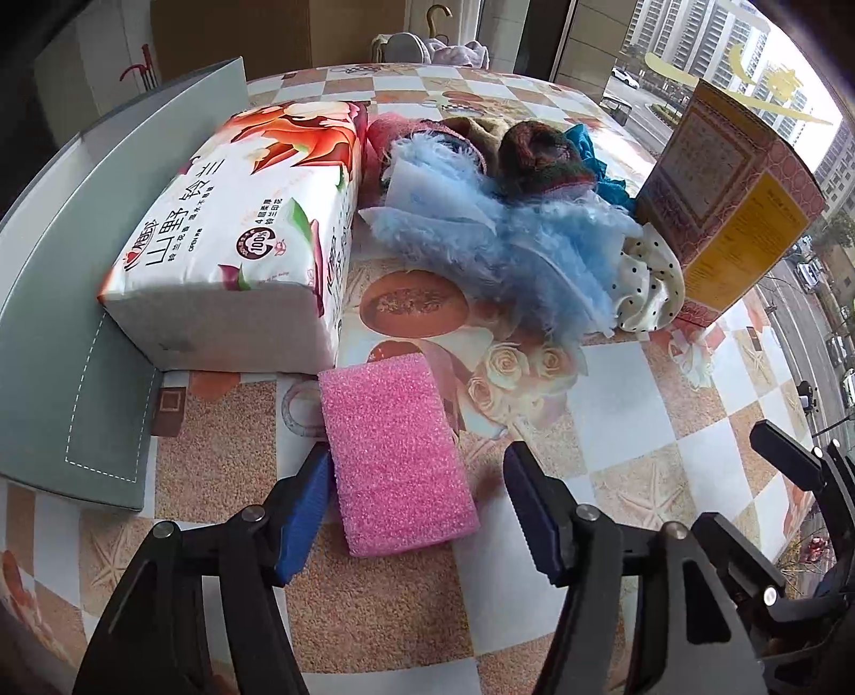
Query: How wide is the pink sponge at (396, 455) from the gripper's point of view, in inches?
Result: Something like 1.7 in.
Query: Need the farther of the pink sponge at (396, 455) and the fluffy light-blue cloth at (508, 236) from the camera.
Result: The fluffy light-blue cloth is the farther one.
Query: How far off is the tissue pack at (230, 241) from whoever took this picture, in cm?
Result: About 8.5 cm from the camera.
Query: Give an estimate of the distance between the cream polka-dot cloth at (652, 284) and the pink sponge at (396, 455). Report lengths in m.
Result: That's roughly 0.153 m.
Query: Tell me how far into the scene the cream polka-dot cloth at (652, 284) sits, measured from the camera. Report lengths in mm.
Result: Maybe 138 mm.
